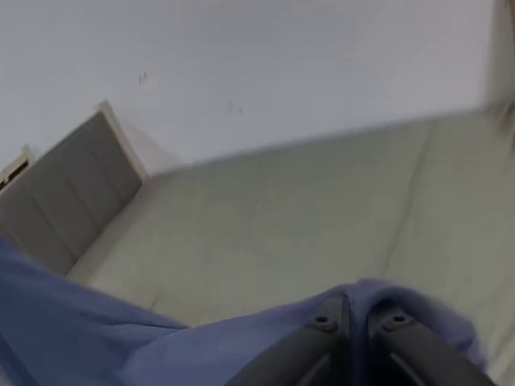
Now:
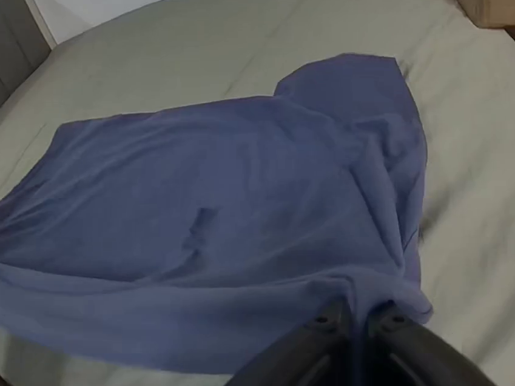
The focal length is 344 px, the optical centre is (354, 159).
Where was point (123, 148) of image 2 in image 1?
out of view
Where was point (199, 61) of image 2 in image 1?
[315, 275]
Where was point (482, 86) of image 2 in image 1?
out of view
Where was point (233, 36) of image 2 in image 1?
[347, 242]
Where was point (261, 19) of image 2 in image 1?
[373, 218]
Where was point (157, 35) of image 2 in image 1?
[260, 211]
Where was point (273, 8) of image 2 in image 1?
[383, 199]
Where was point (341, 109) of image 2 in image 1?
out of view
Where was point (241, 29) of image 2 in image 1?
[353, 232]
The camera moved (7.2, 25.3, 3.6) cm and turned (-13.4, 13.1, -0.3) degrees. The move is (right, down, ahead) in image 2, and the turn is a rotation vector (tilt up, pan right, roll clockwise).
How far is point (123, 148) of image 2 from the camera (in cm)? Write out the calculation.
In image 1: out of view, so can't triangulate
Depth ≈ 41.1 cm
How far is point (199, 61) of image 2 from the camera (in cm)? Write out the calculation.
In image 1: (315, 275)
Lens distortion: too large to triangulate
Depth ≈ 58.5 cm
